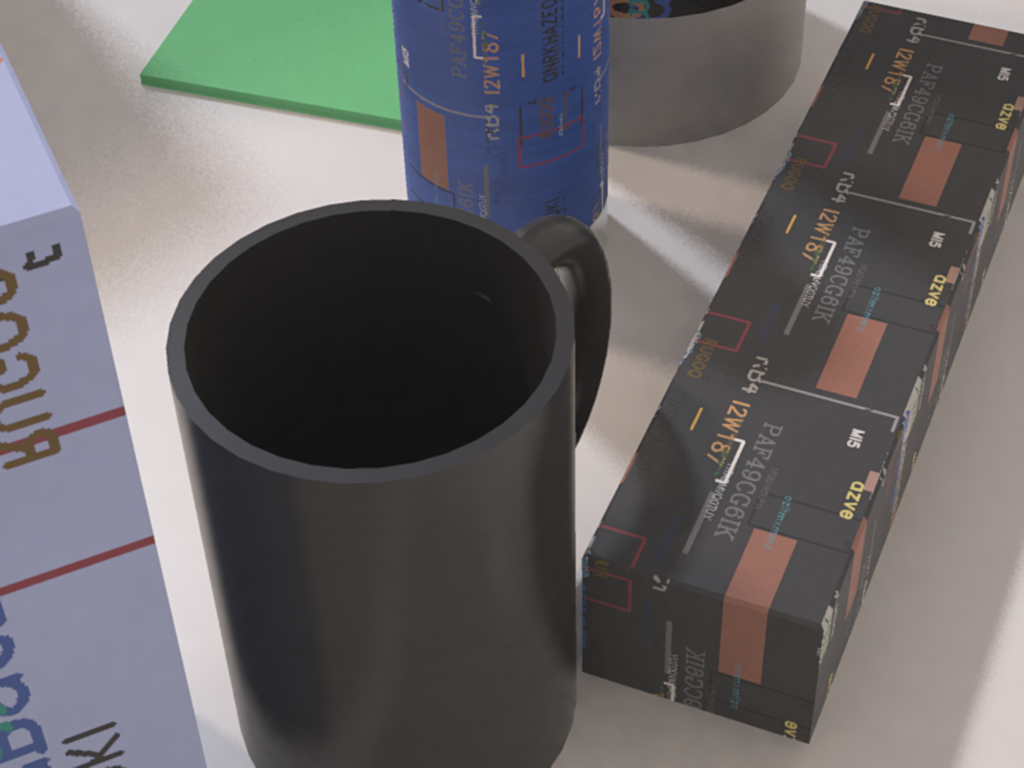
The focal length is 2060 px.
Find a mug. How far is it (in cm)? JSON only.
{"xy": [406, 556], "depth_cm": 33.1}
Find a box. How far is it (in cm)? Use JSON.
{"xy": [811, 381], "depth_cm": 41.9}
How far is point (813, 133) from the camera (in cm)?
47.6
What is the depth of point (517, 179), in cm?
46.6
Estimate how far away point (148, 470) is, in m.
0.457
